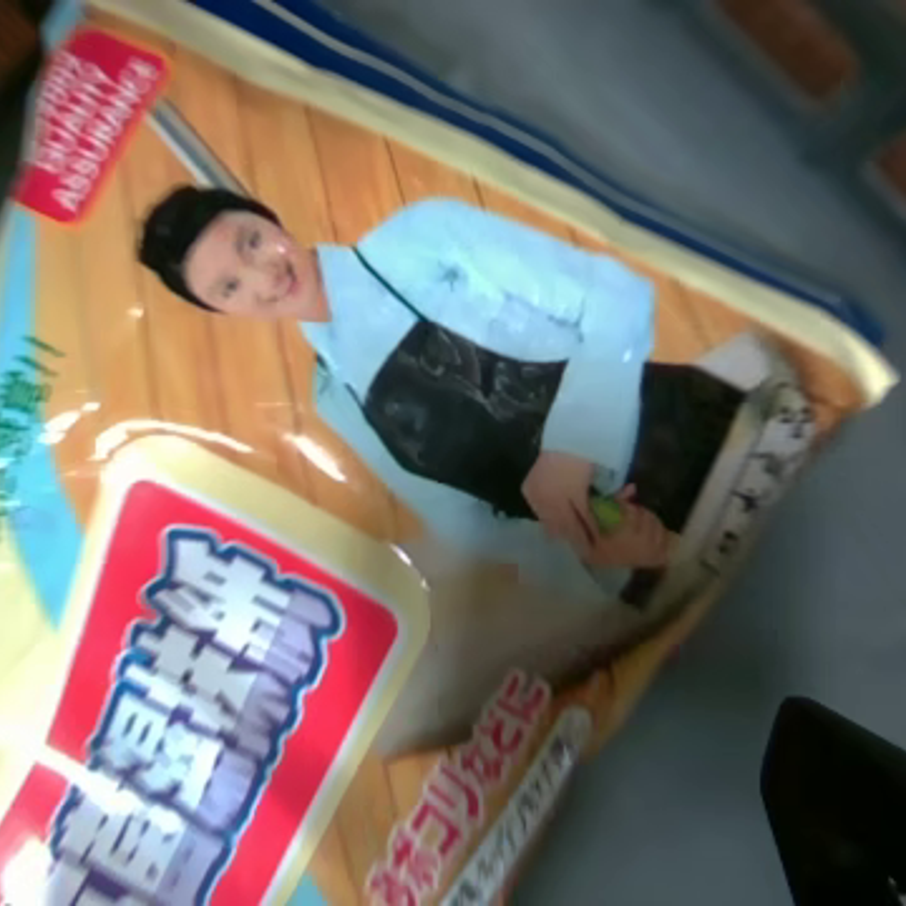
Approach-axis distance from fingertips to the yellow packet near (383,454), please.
4cm.
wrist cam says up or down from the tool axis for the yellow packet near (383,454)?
Up.
